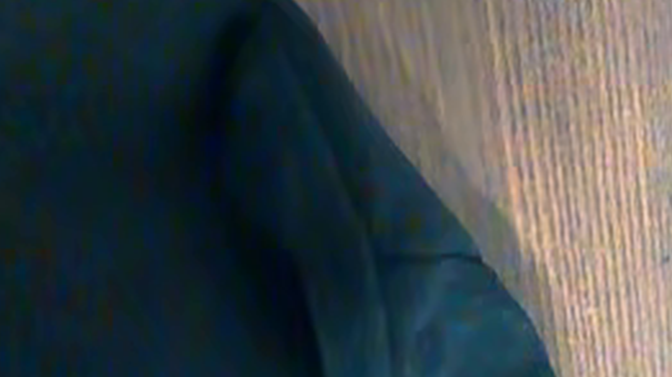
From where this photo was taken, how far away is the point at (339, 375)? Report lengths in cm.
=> 12.2cm.
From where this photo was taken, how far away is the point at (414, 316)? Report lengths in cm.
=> 12.8cm.
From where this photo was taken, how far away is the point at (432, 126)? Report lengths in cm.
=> 13.0cm.
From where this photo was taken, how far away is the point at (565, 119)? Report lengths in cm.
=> 14.5cm.
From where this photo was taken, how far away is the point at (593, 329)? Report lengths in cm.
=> 15.8cm.
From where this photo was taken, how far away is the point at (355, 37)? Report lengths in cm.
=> 11.9cm.
